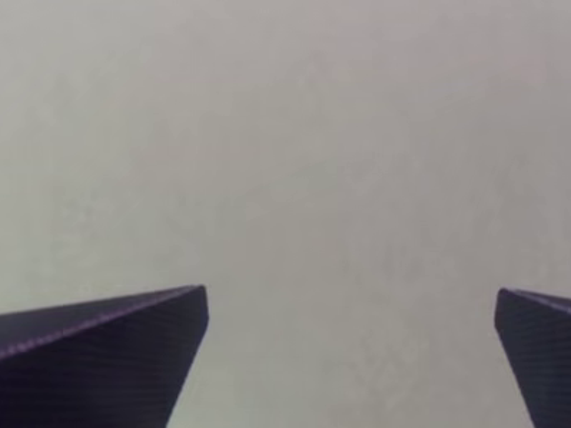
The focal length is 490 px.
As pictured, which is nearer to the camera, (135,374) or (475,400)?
(135,374)

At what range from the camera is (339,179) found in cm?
23.5

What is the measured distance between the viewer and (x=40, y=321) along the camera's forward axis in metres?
0.067

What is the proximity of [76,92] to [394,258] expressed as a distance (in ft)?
0.572

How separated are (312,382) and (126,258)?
0.106m

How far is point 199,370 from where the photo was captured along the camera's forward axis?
0.223 meters

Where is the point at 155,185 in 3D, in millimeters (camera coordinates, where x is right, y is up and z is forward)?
(-60, 12, 222)

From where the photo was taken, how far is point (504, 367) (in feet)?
0.813

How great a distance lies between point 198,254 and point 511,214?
6.54 inches

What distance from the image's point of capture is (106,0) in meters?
0.219

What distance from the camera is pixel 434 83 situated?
24.5cm

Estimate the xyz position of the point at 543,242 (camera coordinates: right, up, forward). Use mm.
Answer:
(145, -18, 254)

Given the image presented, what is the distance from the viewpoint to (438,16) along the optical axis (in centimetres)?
24.6

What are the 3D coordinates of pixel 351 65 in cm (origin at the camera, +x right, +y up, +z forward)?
(3.2, 7.4, 23.8)

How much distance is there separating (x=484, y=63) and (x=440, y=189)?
7.8 centimetres

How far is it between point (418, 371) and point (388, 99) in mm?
141

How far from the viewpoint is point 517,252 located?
0.822 ft

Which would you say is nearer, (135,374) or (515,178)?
(135,374)

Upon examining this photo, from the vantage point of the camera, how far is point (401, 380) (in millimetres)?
238

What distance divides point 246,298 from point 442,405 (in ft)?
0.394
